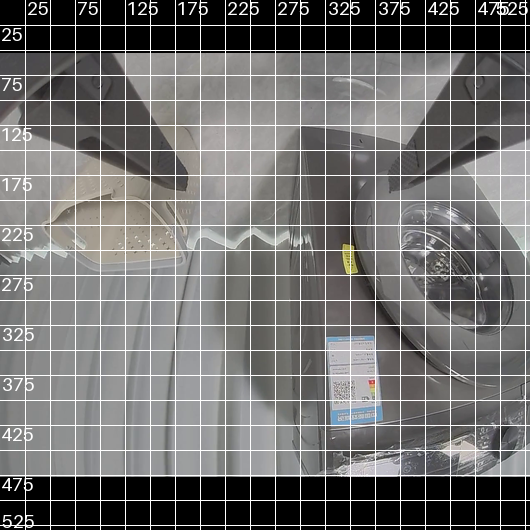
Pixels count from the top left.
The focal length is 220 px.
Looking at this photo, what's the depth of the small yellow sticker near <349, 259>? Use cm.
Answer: 32 centimeters
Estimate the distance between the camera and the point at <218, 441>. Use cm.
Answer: 62 centimeters
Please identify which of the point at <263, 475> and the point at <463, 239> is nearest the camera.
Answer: the point at <463, 239>
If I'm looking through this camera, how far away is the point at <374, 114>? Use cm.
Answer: 53 centimeters
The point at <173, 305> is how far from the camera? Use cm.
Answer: 90 centimeters
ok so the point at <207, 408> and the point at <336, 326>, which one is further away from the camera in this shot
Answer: the point at <207, 408>
